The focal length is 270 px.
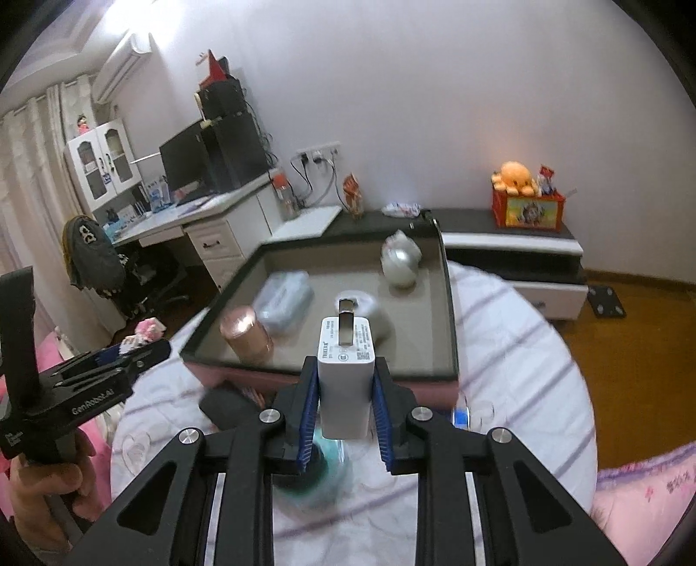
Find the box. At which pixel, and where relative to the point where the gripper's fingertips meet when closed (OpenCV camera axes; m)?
(322,379), offset (-0.010, -0.003, -0.022)

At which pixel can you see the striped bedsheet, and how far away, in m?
(513, 348), 0.225 m

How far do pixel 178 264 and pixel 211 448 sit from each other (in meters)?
2.127

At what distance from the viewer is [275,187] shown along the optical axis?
1296mm

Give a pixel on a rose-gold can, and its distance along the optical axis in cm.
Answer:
(245,335), 26.4 cm

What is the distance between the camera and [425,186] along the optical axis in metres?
1.198

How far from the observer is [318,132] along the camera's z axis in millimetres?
1166

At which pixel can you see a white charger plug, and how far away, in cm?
(346, 379), 10.6 cm

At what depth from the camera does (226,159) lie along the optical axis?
1046mm

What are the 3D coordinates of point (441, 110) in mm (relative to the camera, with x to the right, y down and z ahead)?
(442, -838, 925)

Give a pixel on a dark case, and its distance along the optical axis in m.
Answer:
(229,407), 0.211 m

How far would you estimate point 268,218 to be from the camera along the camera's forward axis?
1299 mm

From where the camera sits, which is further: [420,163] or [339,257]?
[420,163]

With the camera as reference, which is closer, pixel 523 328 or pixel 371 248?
pixel 523 328

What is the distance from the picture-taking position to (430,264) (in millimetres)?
354

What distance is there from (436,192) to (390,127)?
1.277 ft

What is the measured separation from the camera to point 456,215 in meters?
1.134

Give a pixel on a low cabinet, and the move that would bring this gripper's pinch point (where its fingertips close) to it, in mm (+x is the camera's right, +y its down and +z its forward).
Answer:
[513,243], offset (668, -251, 752)

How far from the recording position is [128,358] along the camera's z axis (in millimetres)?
147

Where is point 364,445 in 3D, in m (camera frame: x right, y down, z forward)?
(0.018, 0.121, 0.198)

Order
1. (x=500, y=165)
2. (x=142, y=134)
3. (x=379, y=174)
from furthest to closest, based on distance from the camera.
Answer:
(x=142, y=134) > (x=379, y=174) > (x=500, y=165)

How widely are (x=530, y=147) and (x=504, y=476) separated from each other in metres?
1.383

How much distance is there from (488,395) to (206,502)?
225mm
